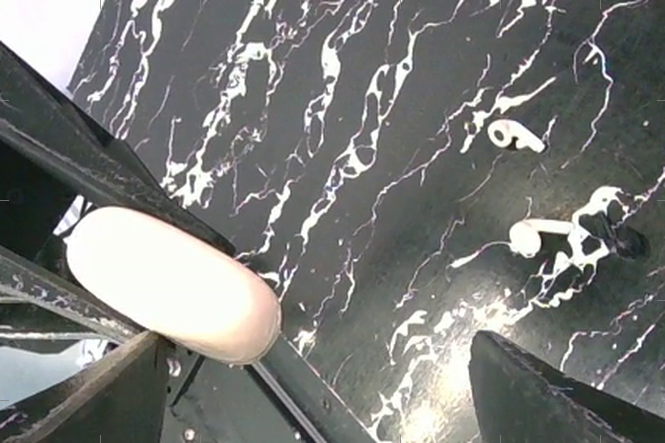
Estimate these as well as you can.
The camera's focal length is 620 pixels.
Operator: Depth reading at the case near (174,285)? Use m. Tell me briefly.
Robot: Close to 0.139 metres.
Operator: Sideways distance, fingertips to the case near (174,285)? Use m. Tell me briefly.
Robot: Looks like 0.031 metres to the left.
